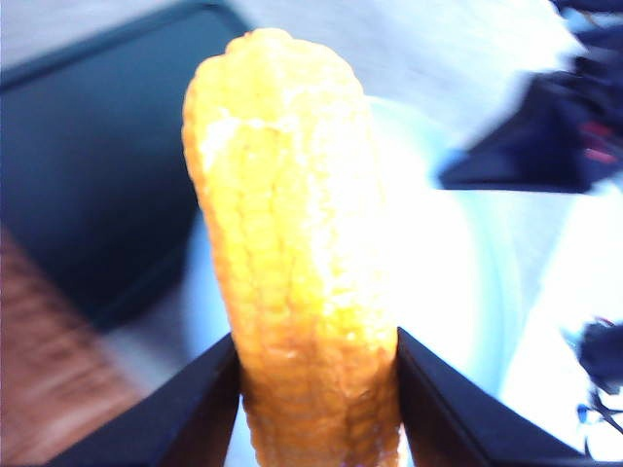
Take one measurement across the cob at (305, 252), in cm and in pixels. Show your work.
Physical span ~ 3.7 cm
Opposite edges: (216, 273), (386, 234)
Apparent span = sqrt((386 - 216)**2 + (273 - 234)**2) = 174 px
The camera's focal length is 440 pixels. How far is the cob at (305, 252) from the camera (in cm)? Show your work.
Distance from the camera = focal length * physical span / apparent span = 440 * 3.7 / 174 = 9.4 cm
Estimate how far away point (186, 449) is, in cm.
8.2
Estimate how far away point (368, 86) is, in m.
0.443
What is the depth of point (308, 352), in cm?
9.1
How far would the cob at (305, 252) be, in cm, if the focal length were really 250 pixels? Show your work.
Distance from the camera = focal length * physical span / apparent span = 250 * 3.7 / 174 = 5.3 cm
